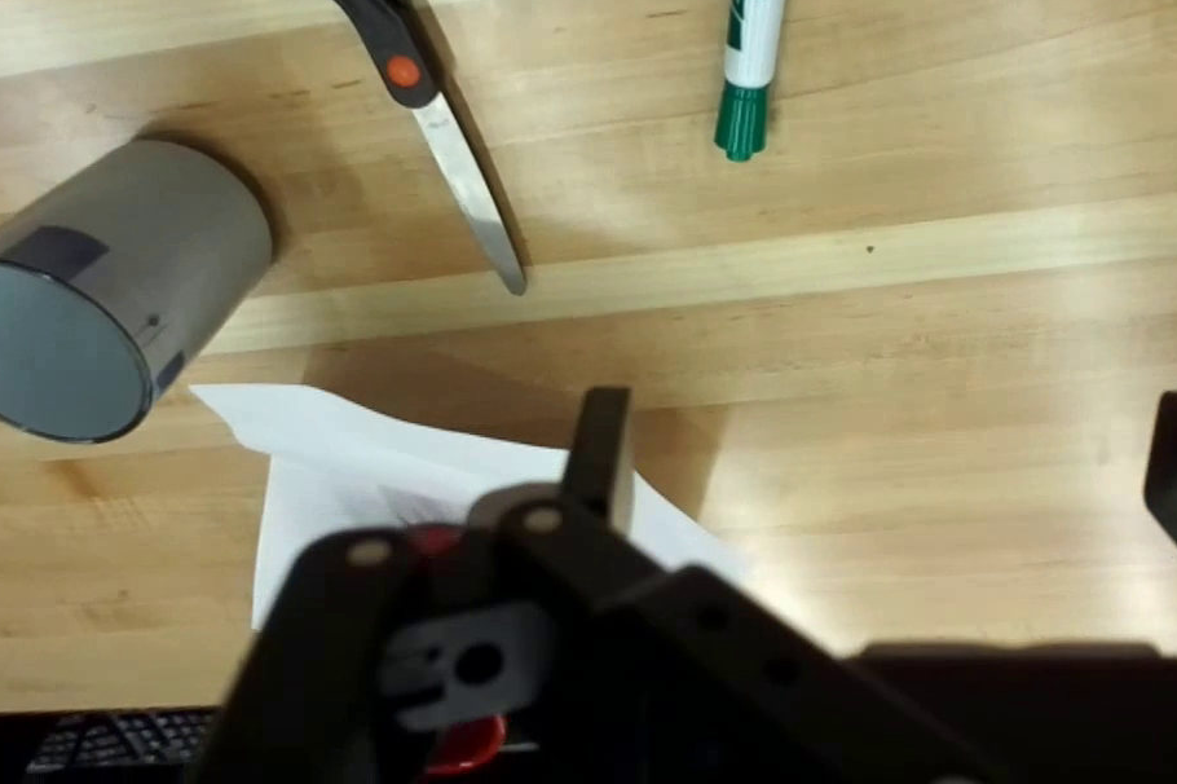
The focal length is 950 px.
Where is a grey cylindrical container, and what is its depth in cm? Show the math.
Pixel: (65, 316)
Edge pixels: (41, 198), (166, 388)
Apparent size = sqrt((166 - 41)**2 + (388 - 198)**2) = 227 px
Real size ~ 7.3 cm
Depth = focal length * real size / apparent size = 950 * 7.3 / 227 = 30.6 cm
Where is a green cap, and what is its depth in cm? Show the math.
Pixel: (744, 106)
Edge pixels: (738, 161), (745, 87)
Apparent size = sqrt((745 - 738)**2 + (161 - 87)**2) = 74 px
Real size ~ 2.6 cm
Depth = focal length * real size / apparent size = 950 * 2.6 / 74 = 33.4 cm
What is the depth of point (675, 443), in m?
0.430
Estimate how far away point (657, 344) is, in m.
0.397
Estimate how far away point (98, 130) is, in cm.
35.9
